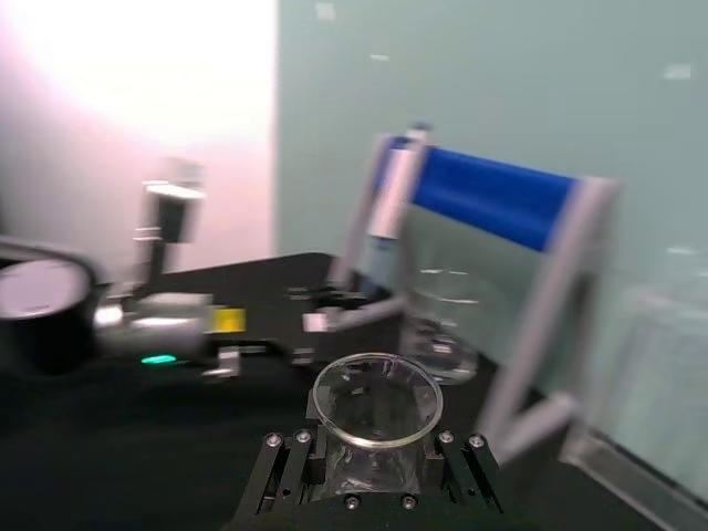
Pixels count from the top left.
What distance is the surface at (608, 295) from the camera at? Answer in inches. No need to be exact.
18
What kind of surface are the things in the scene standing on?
A black tabletop
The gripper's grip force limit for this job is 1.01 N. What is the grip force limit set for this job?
The grip force limit is 1.01 N.
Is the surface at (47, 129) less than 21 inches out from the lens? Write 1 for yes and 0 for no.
0
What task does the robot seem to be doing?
Moving a piece of glassware
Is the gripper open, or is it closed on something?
The gripper is closed around a clear glass container.
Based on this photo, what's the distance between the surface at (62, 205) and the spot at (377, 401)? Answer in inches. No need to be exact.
38
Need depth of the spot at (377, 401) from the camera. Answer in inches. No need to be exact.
7
